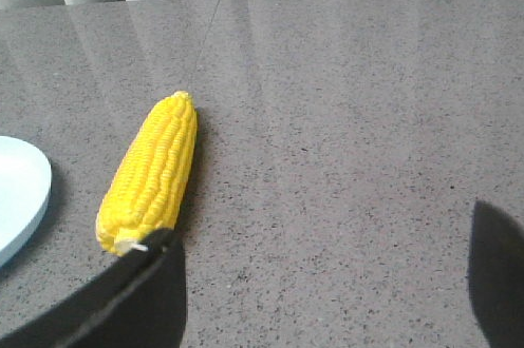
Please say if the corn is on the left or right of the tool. left
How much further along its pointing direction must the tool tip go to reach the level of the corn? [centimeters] 22.8 centimeters
